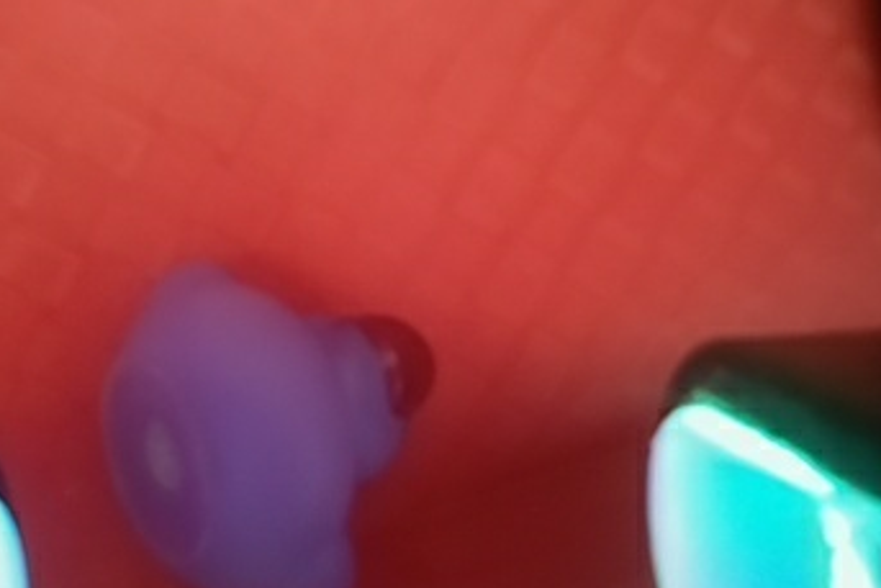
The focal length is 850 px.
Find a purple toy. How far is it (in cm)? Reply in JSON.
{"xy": [242, 435], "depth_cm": 7.4}
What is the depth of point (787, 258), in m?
0.103
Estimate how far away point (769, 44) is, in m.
0.100
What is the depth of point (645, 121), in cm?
9.9
